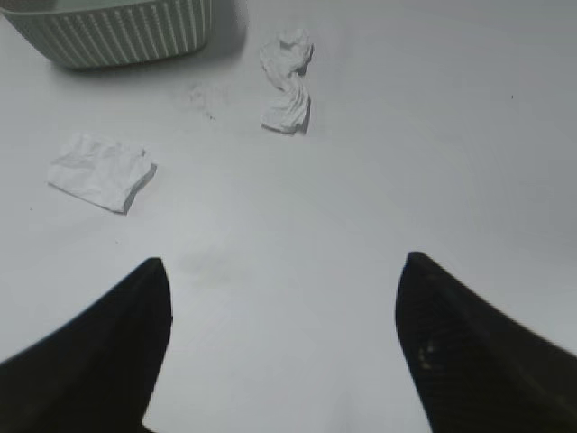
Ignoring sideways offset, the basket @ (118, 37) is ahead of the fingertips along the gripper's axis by 358 mm.
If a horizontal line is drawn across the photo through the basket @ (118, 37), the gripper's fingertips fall below it.
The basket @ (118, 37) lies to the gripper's left.
